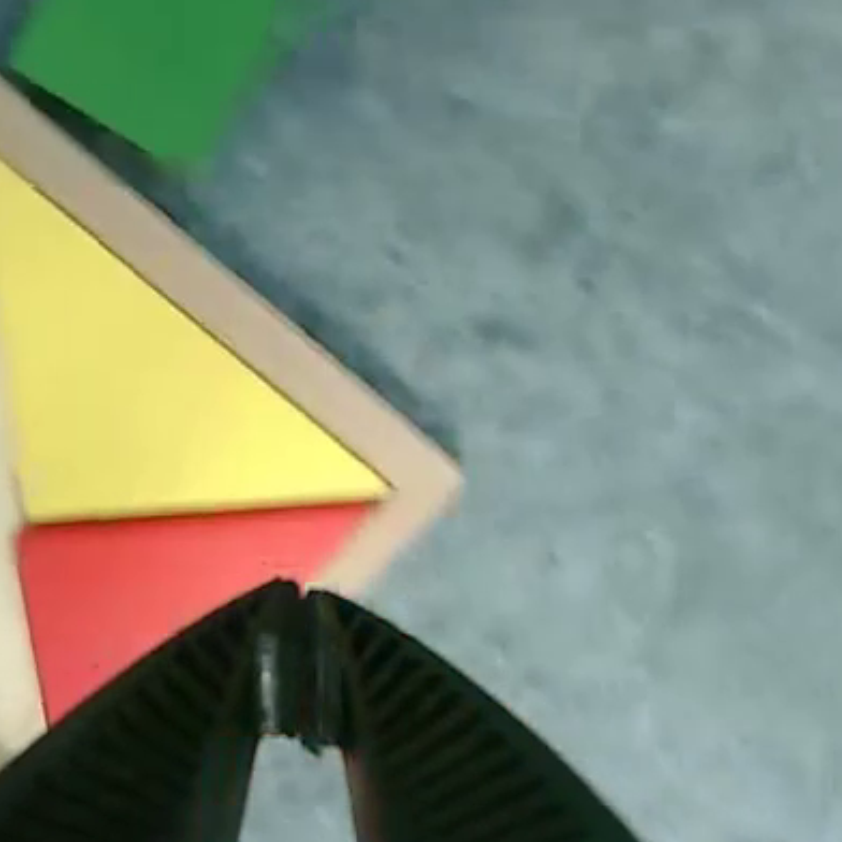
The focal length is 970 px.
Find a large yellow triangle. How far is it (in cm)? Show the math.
Pixel: (140, 417)
Opposite edges: (26, 508), (186, 315)
Apparent size = sqrt((186 - 26)^2 + (508 - 315)^2) = 251 px
Physical size ≈ 4.7 cm
Distance from the camera = focal length * physical size / apparent size = 970 * 4.7 / 251 = 18.2 cm
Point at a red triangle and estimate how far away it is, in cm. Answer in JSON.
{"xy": [112, 587], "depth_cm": 18.4}
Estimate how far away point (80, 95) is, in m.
0.160
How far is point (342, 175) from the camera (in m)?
0.176
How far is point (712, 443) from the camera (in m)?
0.193
